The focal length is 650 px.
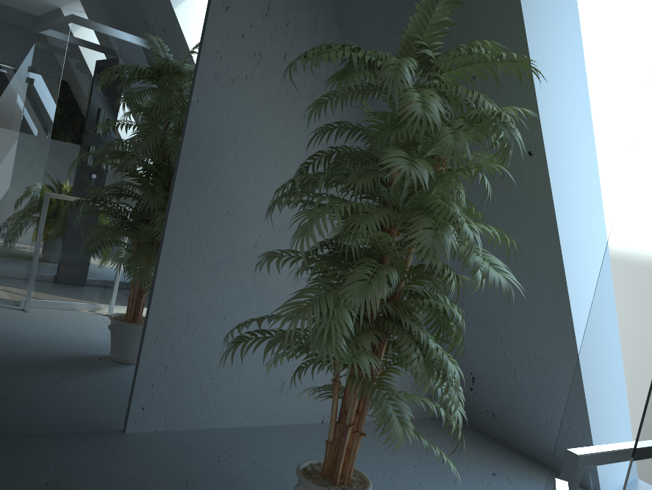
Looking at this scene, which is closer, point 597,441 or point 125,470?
point 597,441

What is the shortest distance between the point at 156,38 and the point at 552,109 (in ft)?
5.44

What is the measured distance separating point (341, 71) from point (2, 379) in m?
1.83

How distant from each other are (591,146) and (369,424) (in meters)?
2.02

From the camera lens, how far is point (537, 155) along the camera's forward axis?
2.66 metres

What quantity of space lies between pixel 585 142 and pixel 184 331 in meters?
1.99

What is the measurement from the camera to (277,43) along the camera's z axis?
10.1ft

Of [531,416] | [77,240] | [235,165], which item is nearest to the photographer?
[77,240]

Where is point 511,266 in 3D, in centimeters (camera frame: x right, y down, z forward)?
(90, 10, 313)

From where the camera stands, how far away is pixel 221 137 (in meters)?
3.01

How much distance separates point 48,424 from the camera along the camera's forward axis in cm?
281

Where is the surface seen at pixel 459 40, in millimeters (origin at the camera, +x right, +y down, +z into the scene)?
(550, -846, 2694)

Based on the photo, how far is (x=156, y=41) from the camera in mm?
2777

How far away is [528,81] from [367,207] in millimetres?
958

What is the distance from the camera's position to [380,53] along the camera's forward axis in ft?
6.95

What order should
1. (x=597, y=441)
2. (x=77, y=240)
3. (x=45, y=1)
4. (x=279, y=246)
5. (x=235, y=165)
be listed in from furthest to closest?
(x=279, y=246)
(x=235, y=165)
(x=77, y=240)
(x=45, y=1)
(x=597, y=441)

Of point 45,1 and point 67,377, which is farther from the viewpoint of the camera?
point 67,377

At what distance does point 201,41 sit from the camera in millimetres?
2886

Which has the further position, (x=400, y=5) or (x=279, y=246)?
(x=279, y=246)

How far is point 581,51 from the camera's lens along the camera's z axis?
2.63 meters

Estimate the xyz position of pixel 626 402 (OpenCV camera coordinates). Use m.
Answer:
(0.30, 0.16, 0.64)

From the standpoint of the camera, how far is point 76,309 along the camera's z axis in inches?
110

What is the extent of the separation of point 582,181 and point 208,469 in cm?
204
